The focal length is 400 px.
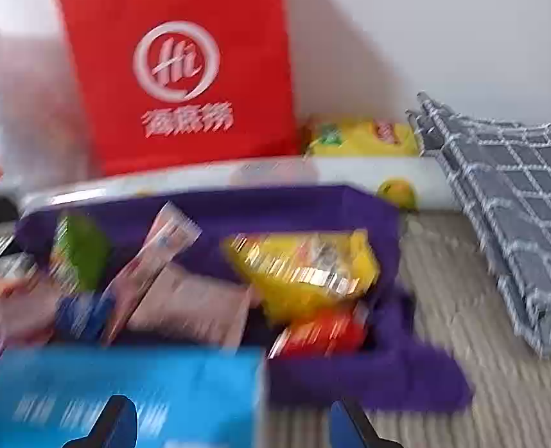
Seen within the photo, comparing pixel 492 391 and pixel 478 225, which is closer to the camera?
pixel 492 391

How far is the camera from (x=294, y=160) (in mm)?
387

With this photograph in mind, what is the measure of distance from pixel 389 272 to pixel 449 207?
0.165 meters

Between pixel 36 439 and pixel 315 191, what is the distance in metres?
0.295

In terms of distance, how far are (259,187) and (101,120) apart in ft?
0.646

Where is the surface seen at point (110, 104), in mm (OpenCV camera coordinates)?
(-172, -136, 389)

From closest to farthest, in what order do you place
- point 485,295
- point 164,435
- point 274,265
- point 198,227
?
point 164,435 → point 274,265 → point 485,295 → point 198,227

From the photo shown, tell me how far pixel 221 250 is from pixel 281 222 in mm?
62

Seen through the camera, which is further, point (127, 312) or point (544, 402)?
point (127, 312)

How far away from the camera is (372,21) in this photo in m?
0.433

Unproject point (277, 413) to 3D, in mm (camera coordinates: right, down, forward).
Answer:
(2, 107, 206)

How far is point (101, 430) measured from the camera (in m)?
0.081

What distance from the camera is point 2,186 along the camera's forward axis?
391 mm

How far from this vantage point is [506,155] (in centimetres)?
37.9

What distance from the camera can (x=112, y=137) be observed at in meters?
0.412

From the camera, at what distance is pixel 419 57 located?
454 mm

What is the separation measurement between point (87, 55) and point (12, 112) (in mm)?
106

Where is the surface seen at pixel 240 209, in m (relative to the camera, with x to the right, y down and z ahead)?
(-0.032, -0.013, 0.365)

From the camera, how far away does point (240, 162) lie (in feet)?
1.265

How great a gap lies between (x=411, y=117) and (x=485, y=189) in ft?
0.704

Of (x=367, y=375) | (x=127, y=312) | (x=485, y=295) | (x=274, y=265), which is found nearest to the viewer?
(x=367, y=375)

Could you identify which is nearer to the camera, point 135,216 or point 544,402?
point 544,402

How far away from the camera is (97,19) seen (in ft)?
1.094
